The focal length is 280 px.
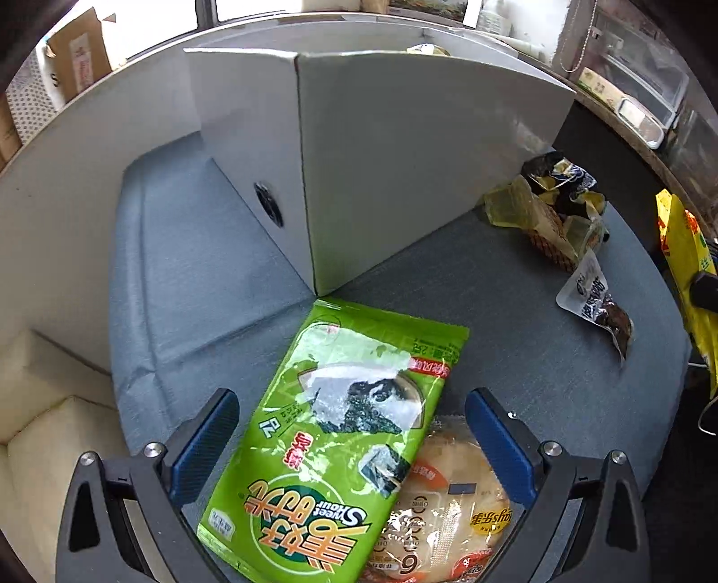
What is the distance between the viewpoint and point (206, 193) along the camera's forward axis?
0.19 metres

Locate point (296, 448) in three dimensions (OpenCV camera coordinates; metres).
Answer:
(-0.023, 0.054, 0.097)

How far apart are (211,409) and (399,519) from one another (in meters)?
0.09

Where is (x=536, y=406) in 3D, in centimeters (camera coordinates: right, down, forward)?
(10.6, 5.6, 12.9)

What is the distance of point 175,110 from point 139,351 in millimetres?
295

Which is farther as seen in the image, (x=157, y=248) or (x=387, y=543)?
(x=157, y=248)

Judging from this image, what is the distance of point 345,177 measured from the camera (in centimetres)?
8.8

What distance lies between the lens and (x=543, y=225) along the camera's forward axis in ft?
0.53

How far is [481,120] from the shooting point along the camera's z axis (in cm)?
10.1

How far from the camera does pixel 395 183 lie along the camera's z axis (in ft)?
0.35

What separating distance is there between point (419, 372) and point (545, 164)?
26.0 cm

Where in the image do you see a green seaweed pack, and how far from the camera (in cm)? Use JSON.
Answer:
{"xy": [332, 431], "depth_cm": 9.8}

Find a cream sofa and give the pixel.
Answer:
(41, 431)

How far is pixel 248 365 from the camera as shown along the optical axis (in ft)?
0.43

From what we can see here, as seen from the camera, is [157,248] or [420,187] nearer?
[420,187]

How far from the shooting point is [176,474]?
0.184 feet

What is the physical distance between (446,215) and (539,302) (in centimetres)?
8.8

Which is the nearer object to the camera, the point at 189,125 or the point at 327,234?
the point at 327,234

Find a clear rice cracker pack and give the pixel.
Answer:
(453, 507)

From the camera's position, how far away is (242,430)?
0.12 meters
